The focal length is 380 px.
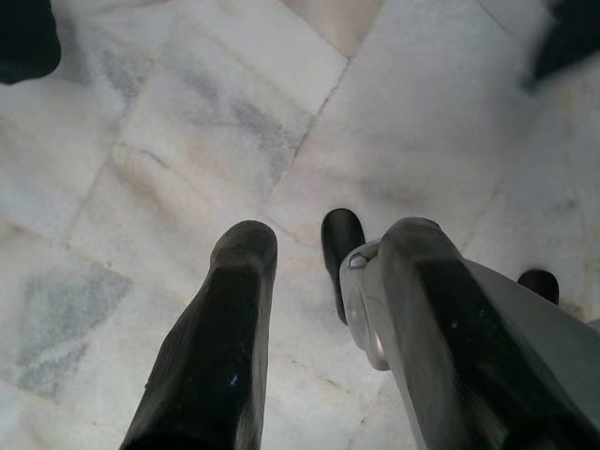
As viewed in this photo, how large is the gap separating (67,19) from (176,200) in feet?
1.137

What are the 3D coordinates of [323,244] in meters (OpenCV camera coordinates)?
(0.037, 0.028, 0.615)

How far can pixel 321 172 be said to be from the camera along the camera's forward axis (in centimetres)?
61.7

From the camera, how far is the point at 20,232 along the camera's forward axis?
0.620 metres

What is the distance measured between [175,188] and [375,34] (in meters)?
0.412

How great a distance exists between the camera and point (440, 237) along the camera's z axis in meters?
0.090

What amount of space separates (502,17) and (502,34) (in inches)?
1.08

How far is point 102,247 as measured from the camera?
62.2 cm

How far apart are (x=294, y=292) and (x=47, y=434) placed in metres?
0.476

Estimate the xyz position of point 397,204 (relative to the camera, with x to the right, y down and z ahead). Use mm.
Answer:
(158, -36, 618)

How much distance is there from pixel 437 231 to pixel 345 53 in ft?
1.936

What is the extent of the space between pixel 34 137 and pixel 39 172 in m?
0.059

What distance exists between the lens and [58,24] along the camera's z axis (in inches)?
24.08

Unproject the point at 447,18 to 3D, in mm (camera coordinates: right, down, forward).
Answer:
(238, -340, 610)

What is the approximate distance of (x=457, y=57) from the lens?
61.2 centimetres

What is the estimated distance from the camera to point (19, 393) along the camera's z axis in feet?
2.042

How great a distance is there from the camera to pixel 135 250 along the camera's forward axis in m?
0.622

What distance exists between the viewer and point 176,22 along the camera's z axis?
0.611 m
